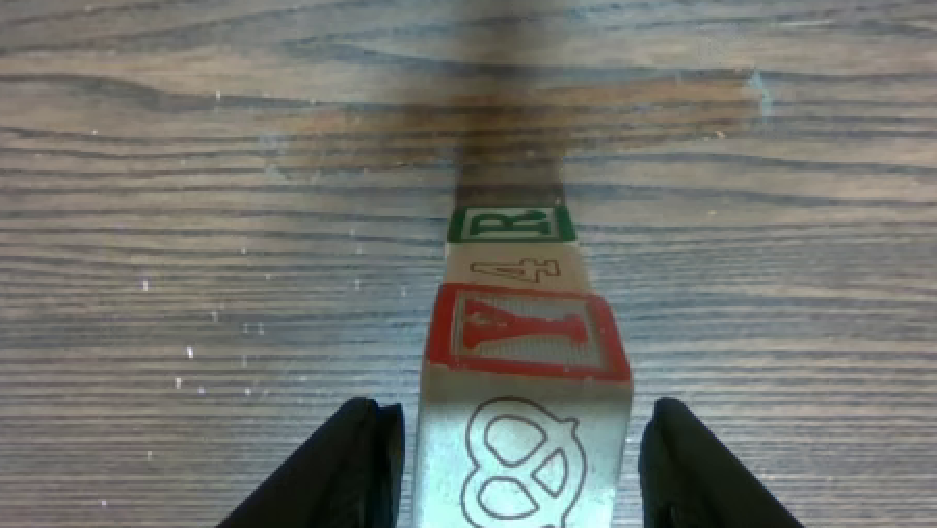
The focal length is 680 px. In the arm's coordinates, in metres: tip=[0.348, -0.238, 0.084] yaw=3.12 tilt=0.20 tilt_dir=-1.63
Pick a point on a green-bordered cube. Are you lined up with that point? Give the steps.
Green-bordered cube: pixel (507, 225)
Where the gripper would land: (493, 438)
Error right in the image ≈ 0.003 m
Error up in the image ≈ 0.010 m
Image right, in the arm's axes = (cos(yaw), sin(yaw)) = (cos(3.12), sin(3.12)) = (-1.000, 0.022)
Image up, in the arm's axes = (-sin(yaw), cos(yaw)) = (-0.022, -1.000)
Move = error right × image right + error up × image up = 0.003 × (-1.000, 0.022) + 0.010 × (-0.022, -1.000) = (-0.003, -0.010) m
Goal = tip + move = (0.348, -0.238) + (-0.003, -0.010) = (0.345, -0.248) m
Length of the move = √((-0.003)² + (-0.010)²) = 0.010 m
Lined up (within 0.02 m)? 0.010 < 0.02, so yes
